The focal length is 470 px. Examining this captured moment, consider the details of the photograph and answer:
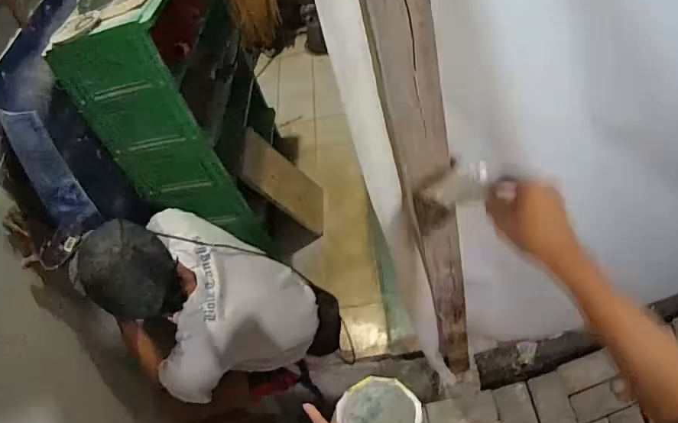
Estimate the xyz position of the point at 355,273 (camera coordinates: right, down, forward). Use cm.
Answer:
(5.8, 22.8, 172.1)

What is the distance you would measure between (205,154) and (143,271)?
0.682m

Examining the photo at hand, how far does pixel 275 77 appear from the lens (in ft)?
8.245

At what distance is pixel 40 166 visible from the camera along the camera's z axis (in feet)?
3.058

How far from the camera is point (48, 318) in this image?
98.8 cm

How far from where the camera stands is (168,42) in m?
1.132

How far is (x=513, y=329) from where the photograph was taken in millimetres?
1424

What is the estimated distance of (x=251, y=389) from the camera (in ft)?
4.103

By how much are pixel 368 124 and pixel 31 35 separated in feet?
3.827

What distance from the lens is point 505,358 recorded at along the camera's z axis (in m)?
1.420

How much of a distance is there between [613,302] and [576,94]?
1.103 feet

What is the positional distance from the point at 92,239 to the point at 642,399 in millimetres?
839

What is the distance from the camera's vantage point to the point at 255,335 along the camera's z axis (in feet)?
3.379

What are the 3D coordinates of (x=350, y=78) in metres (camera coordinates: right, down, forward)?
(0.011, -0.134, 0.463)

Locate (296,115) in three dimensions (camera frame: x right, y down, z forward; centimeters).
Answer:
(-21.2, -46.9, 228.5)

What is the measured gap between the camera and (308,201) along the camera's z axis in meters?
1.881
